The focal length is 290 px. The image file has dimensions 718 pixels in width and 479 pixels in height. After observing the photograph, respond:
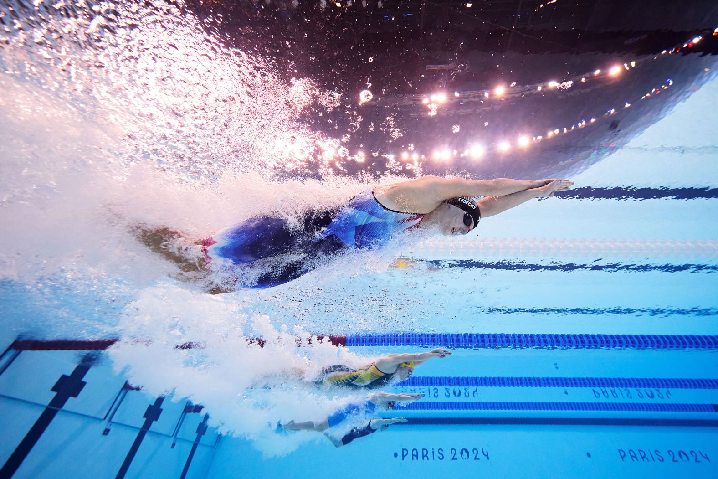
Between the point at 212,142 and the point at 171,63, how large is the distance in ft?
2.38

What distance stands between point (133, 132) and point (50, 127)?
22.1 inches

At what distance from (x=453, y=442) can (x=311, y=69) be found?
5.90m

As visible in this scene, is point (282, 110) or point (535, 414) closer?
point (282, 110)

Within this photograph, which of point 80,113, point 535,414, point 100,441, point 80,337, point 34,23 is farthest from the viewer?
point 535,414

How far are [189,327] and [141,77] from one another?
3.34 metres

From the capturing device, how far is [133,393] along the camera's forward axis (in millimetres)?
4145

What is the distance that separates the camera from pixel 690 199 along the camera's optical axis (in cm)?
318

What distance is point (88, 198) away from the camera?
2.56 metres

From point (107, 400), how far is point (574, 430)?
721cm

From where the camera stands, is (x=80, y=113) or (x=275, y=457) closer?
(x=80, y=113)

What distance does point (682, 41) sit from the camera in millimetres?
2025

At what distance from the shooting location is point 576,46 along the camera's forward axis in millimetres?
2117

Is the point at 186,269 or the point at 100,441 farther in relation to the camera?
the point at 100,441

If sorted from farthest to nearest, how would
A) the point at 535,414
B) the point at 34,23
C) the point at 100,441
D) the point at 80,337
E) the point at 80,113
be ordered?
the point at 535,414, the point at 80,337, the point at 100,441, the point at 80,113, the point at 34,23

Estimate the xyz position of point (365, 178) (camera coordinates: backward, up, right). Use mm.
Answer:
(-3312, 703, 77)

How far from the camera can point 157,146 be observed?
276cm

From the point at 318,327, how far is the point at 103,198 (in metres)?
3.44

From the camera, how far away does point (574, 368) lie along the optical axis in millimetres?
5488

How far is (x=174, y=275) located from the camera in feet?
8.68

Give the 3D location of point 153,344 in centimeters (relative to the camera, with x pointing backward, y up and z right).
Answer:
(-433, -160, -311)

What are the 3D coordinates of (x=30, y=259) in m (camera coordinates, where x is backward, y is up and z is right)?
(-2.93, -0.21, -3.38)

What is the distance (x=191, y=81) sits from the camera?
8.06 feet
